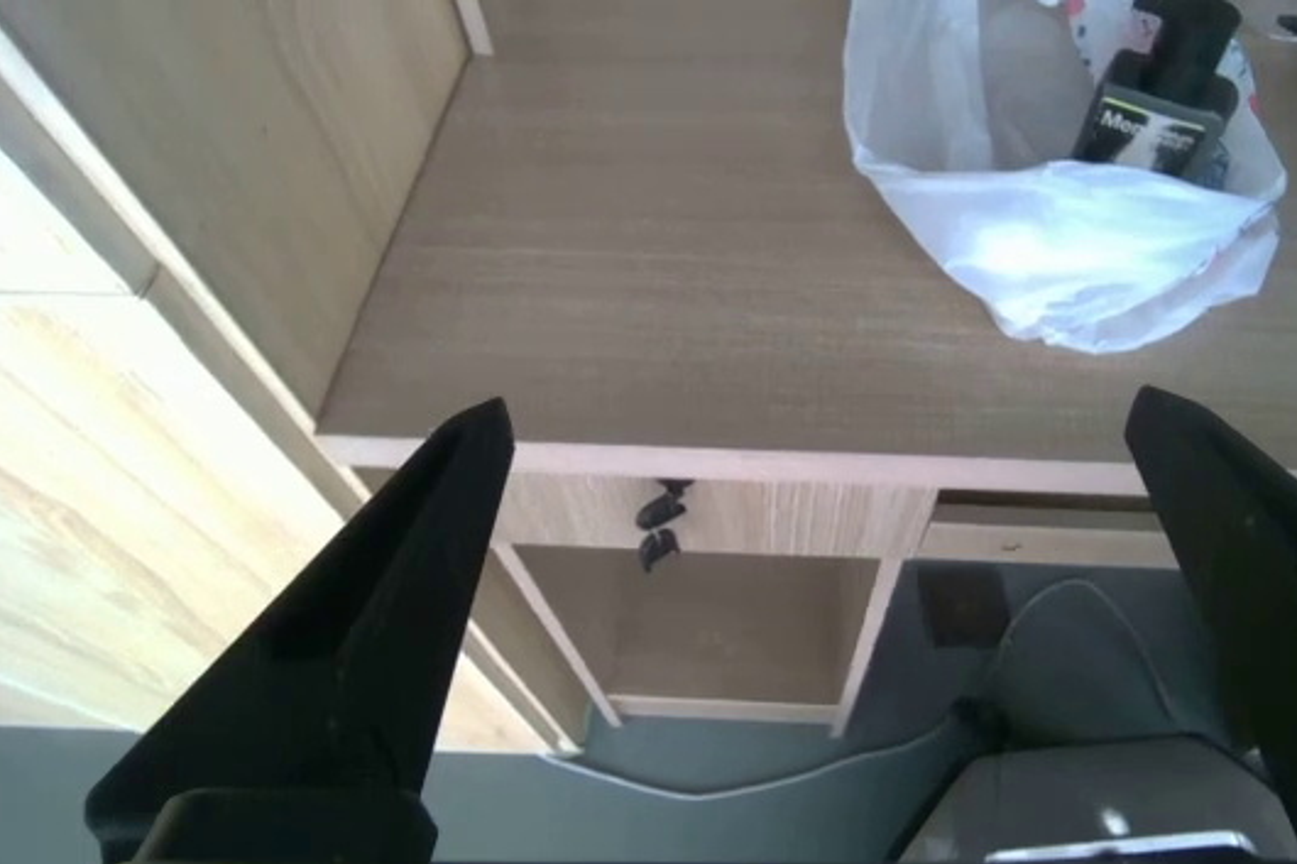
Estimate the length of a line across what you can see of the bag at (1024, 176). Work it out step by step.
Actual span ≈ 20.0 cm
Opposite edges: (867, 176), (1285, 176)
Span in the image = 1285 − 867 = 418 px
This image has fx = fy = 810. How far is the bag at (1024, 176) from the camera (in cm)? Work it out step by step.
Distance = focal length × actual span ÷ span in the image = 810 × 20.0 ÷ 418 = 38.8 cm
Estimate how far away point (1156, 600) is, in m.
1.079
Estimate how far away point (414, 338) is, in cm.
41.9
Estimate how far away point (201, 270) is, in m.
0.308
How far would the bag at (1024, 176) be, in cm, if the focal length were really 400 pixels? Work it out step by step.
Distance = focal length × actual span ÷ span in the image = 400 × 20.0 ÷ 418 = 19.1 cm
